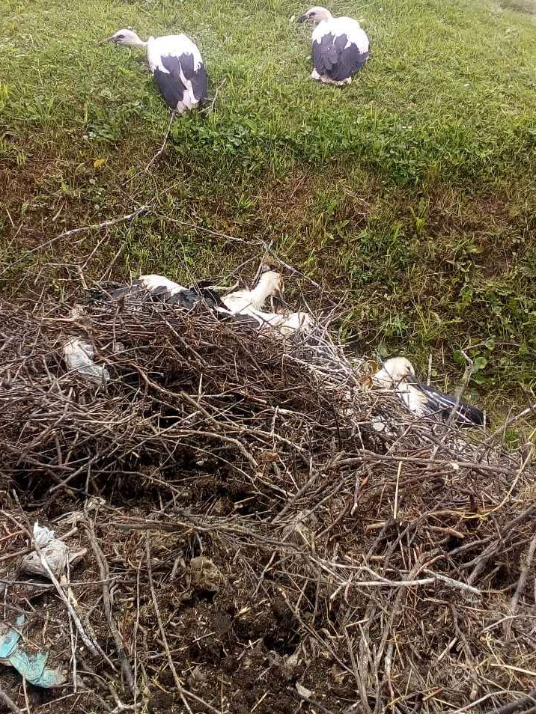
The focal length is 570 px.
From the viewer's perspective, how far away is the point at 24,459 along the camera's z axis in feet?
6.58

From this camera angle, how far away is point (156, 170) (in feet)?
12.0

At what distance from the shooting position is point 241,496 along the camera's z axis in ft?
6.89

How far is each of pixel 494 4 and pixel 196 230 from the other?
3.57 metres

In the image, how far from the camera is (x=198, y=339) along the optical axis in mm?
2423

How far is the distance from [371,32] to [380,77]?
1.90 feet

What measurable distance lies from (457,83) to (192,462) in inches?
134

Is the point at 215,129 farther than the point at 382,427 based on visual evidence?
Yes

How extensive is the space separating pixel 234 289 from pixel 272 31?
7.34 feet

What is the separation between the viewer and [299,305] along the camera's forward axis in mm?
3579

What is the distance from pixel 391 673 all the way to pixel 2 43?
4326 mm

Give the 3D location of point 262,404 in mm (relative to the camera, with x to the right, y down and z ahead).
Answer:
(-25, 187, 2311)

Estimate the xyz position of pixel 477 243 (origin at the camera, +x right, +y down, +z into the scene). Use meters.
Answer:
(1.36, -0.74, 3.76)

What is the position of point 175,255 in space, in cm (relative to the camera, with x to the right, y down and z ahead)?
(-60, -65, 363)

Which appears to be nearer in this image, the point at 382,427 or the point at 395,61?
the point at 382,427

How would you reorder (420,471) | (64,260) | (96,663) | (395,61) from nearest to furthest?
(96,663) < (420,471) < (64,260) < (395,61)

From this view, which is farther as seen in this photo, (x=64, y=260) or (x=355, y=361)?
(x=64, y=260)

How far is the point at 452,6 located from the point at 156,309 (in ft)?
13.2

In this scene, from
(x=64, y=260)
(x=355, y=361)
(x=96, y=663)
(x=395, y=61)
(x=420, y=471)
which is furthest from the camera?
(x=395, y=61)

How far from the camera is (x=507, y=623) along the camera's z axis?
1.68 metres

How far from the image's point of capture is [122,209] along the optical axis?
3614 mm

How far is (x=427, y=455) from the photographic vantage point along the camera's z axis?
215 centimetres

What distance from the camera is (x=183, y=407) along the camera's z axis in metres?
2.26
